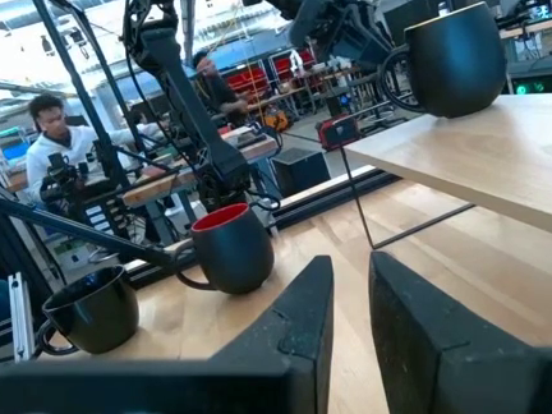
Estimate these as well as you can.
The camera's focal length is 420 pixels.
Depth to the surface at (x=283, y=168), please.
Roughly 2.60 meters.

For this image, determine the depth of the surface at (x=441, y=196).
Depth: 0.65 meters.

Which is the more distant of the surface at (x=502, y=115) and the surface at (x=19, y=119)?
That would be the surface at (x=19, y=119).

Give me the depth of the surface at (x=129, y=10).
0.68 meters or so.

